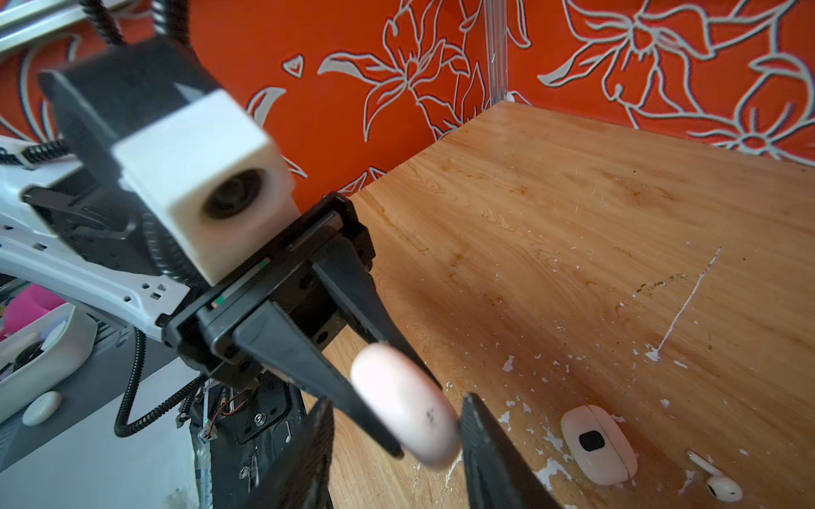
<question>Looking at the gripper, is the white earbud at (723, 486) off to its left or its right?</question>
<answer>Hmm, right.</answer>
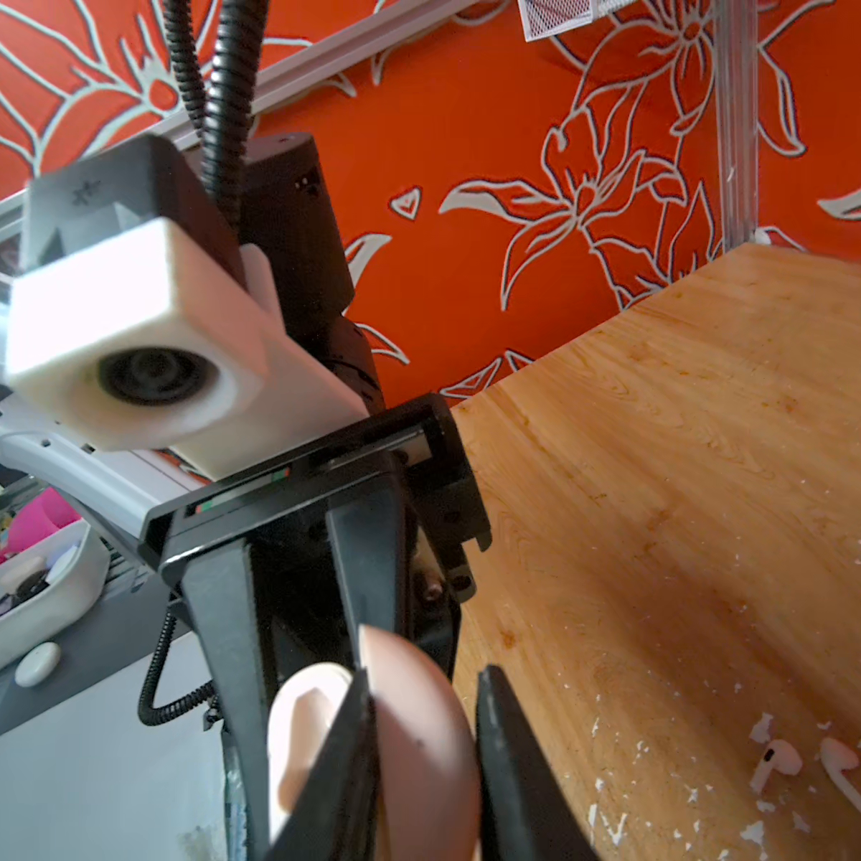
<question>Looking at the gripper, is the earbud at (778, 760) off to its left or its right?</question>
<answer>Hmm, right.</answer>
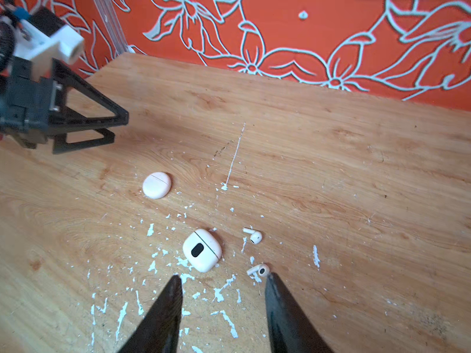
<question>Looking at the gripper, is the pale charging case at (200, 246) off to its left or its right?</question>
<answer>Hmm, left.</answer>
